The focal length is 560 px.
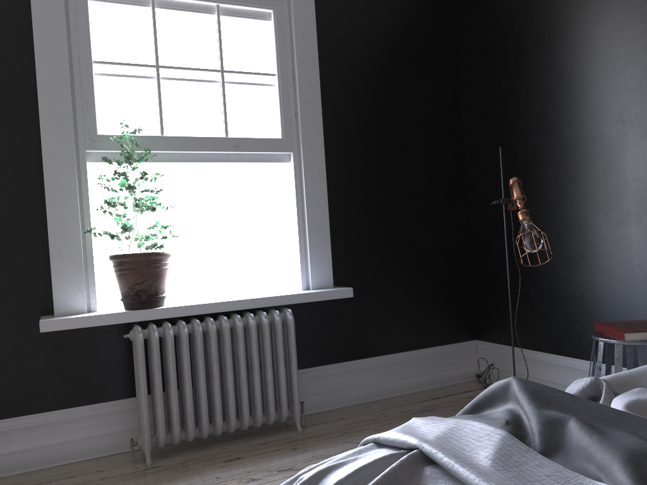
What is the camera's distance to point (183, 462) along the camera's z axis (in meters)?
3.31

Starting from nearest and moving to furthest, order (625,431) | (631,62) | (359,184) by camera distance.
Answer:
(625,431) → (631,62) → (359,184)

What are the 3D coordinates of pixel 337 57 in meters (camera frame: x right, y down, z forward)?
(0.10, -1.50, 4.28)

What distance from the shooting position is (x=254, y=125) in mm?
3902

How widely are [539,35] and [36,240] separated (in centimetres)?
364

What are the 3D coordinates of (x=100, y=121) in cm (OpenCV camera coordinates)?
(-139, -82, 348)

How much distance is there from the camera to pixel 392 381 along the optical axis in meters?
4.41

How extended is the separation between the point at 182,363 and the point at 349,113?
2.23 meters

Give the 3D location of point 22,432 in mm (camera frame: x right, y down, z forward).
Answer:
(-1790, 1066, 3330)

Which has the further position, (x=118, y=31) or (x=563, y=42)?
(x=563, y=42)

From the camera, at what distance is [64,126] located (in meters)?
3.34

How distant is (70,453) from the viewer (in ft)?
11.2

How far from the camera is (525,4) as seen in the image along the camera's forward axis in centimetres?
407

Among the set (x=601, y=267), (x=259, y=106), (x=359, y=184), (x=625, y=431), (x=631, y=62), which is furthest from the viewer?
(x=359, y=184)

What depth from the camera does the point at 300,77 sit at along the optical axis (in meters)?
3.99

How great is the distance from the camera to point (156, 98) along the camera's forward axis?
143 inches

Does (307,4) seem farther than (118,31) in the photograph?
Yes

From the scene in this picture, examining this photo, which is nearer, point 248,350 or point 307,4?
point 248,350

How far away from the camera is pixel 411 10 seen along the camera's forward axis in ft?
15.0

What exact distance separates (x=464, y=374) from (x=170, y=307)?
256cm

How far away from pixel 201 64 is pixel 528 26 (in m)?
2.36

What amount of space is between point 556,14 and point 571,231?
1.49 meters

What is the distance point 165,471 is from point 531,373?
270cm
